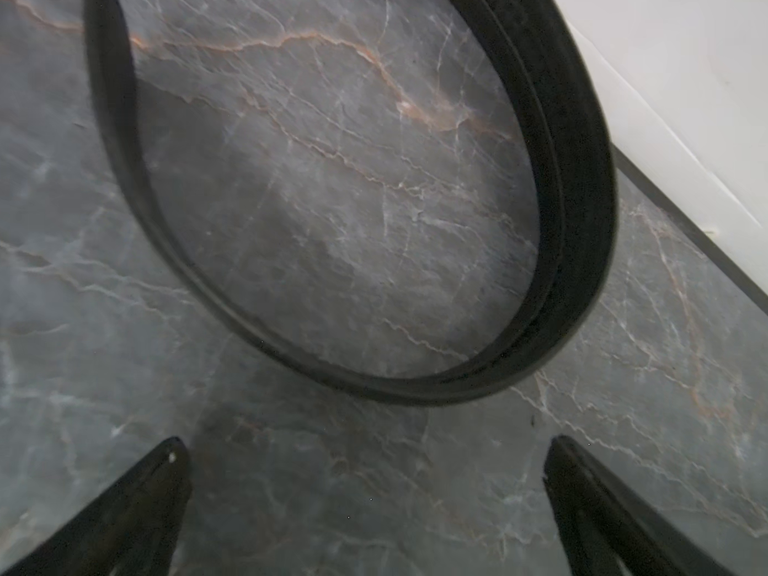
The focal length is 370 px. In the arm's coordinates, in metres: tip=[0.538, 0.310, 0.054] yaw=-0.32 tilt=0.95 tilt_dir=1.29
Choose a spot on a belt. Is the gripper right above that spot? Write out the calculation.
Belt: pixel (559, 119)
Going straight down, the gripper lands at: (382, 454)
Offset right in the picture: about 0.077 m
Offset up in the picture: about 0.119 m
Picture right, in the arm's axes = (cos(yaw), sin(yaw)) = (cos(-0.32), sin(-0.32)) = (0.949, -0.315)
Picture up, in the arm's axes = (-sin(yaw), cos(yaw)) = (0.315, 0.949)
Move = offset right * picture right + offset up * picture up = 0.077 * (0.949, -0.315) + 0.119 * (0.315, 0.949) = (0.111, 0.089) m
Goal = tip + move = (0.538, 0.310) + (0.111, 0.089) = (0.649, 0.399) m
Distance to move = sqrt(0.111^2 + 0.089^2) = 0.142 m
Lined up (within 0.02 m)? 0.142 >= 0.02, so no
